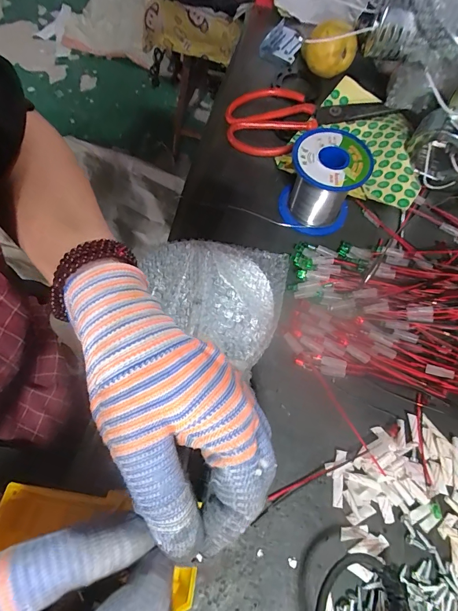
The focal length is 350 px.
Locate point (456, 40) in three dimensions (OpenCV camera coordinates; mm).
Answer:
(203, -236, 310)

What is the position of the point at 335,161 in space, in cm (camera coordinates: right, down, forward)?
(8.6, -11.6, 28.1)

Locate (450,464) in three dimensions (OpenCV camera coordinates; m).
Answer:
(0.158, 0.114, 0.249)

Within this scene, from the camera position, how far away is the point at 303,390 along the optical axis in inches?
10.36

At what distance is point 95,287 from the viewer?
0.167m

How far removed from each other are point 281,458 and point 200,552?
106mm

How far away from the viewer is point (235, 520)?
152 millimetres

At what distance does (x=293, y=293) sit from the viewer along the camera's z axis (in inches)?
11.66

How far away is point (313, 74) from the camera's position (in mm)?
428

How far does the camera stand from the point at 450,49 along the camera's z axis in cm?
30.8

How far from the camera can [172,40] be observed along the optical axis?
94.4 centimetres

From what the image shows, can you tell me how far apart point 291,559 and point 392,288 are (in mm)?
209

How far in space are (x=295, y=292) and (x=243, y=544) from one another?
186 mm

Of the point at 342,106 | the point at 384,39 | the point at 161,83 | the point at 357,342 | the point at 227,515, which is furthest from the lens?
the point at 161,83

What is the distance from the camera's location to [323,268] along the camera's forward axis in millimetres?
291

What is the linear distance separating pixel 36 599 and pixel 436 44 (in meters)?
0.465

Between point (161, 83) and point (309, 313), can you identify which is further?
point (161, 83)

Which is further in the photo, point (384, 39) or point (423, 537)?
point (384, 39)

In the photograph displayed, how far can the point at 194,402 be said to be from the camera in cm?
15.0

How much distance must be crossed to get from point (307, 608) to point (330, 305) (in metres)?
0.203

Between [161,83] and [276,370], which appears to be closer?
[276,370]

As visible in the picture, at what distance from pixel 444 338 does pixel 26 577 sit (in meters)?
0.300

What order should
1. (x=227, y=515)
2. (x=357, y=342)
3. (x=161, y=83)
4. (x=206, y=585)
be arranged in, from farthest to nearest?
(x=161, y=83) → (x=357, y=342) → (x=206, y=585) → (x=227, y=515)
